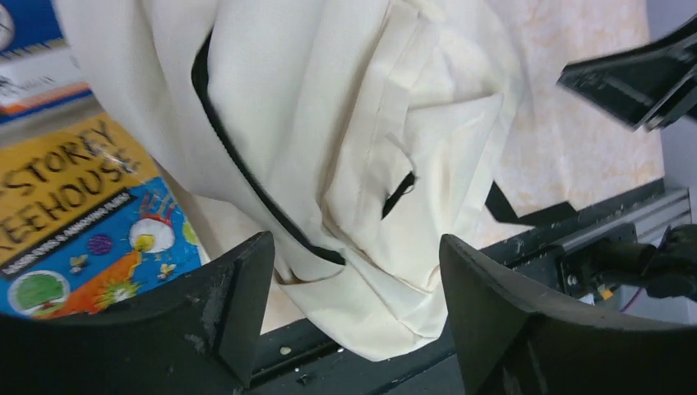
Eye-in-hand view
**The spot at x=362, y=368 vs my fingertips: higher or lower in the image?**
Lower.

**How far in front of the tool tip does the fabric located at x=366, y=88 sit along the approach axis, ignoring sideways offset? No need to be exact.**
15cm.

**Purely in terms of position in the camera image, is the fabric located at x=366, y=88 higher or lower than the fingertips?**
Higher.

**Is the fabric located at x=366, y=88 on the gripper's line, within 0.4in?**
Nope.

